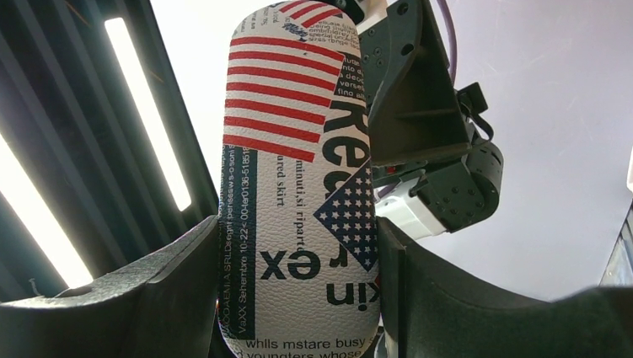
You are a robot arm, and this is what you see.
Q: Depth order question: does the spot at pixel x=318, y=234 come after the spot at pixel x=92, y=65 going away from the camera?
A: No.
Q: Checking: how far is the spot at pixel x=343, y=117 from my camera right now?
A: Around 14.0cm.
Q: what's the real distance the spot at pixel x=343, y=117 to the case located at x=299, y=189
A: Around 3.3cm.
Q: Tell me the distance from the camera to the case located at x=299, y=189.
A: Around 13.2cm.
